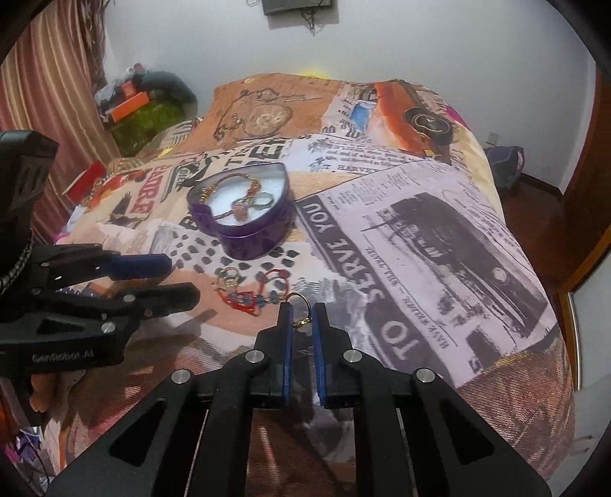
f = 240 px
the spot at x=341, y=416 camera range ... 9 cm
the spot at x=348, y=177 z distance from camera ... 25 cm
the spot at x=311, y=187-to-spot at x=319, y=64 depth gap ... 81 cm
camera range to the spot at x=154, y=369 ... 11 cm
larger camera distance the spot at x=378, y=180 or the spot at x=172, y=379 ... The spot at x=378, y=180
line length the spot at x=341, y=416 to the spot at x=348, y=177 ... 22 cm
